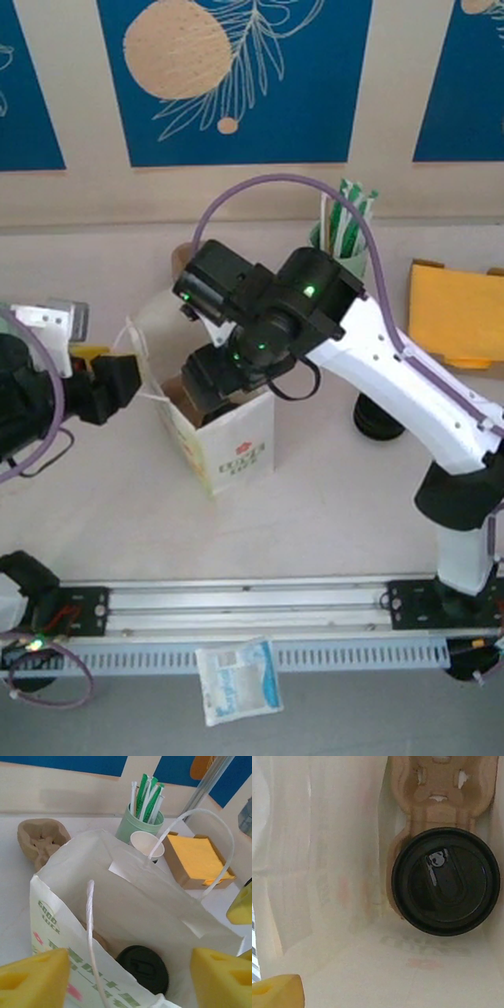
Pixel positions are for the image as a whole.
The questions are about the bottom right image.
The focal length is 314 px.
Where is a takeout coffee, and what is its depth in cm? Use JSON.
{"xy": [445, 882], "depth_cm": 23.9}
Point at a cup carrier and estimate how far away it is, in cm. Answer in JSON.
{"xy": [445, 763], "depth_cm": 35.4}
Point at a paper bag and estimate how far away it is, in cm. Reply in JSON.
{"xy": [321, 847], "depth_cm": 19.2}
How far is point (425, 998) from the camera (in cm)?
15.7
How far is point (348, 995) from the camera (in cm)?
15.5
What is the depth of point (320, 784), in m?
0.18
